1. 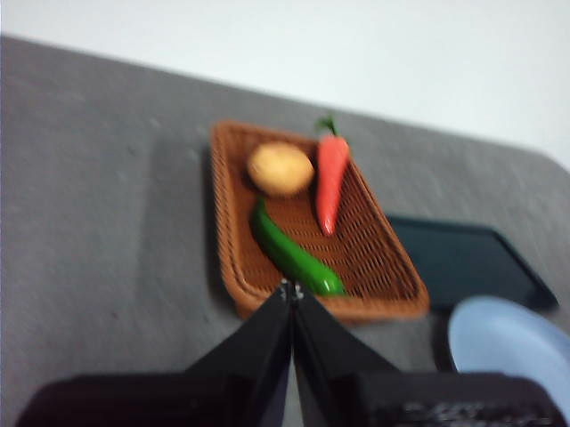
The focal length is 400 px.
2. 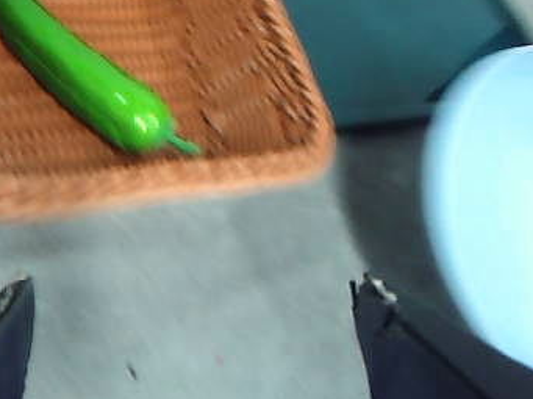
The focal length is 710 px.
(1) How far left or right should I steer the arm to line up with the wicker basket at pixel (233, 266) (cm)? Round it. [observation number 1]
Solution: 5 cm to the left
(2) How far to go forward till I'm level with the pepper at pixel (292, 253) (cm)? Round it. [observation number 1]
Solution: Approximately 24 cm
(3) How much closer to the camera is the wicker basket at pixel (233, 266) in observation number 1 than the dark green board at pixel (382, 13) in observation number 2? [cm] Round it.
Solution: 18 cm
